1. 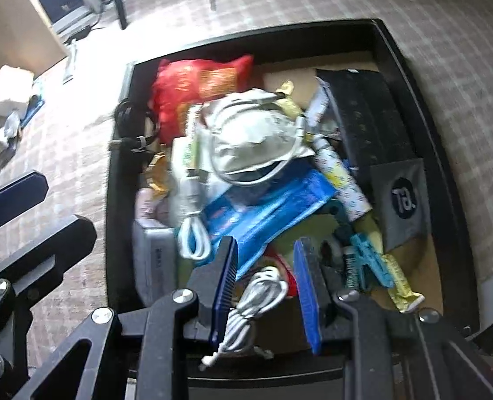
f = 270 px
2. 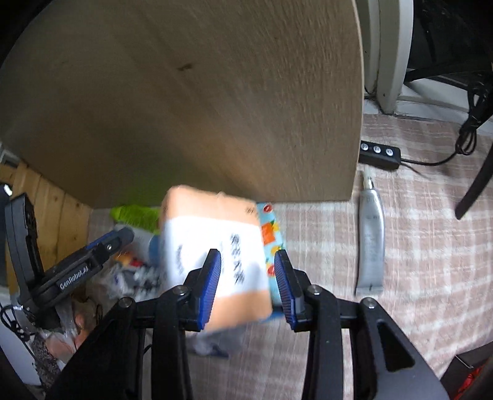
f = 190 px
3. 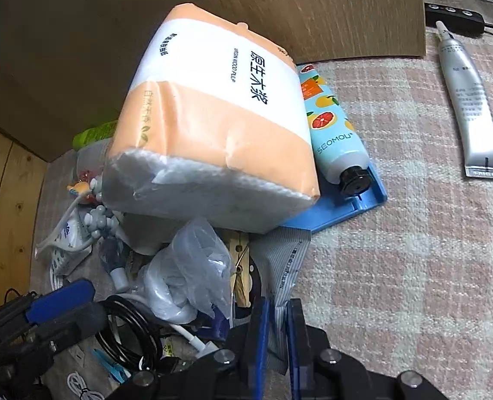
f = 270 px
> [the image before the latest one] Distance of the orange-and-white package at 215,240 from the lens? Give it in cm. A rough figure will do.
Roughly 14 cm
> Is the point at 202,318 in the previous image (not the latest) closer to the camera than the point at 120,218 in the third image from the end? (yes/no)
Yes
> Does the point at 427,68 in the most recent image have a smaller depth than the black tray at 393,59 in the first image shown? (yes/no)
Yes
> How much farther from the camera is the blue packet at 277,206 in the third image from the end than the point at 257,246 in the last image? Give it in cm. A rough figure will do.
5 cm
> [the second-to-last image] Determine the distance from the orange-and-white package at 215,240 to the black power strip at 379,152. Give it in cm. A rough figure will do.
Roughly 20 cm
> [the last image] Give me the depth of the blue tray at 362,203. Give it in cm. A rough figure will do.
Roughly 14 cm
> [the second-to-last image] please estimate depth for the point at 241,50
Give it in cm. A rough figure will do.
Roughly 7 cm
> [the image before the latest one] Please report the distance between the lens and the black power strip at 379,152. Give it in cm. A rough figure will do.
Roughly 17 cm
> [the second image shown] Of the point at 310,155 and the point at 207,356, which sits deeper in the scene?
The point at 207,356
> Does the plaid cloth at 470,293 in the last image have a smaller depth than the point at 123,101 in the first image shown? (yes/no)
Yes
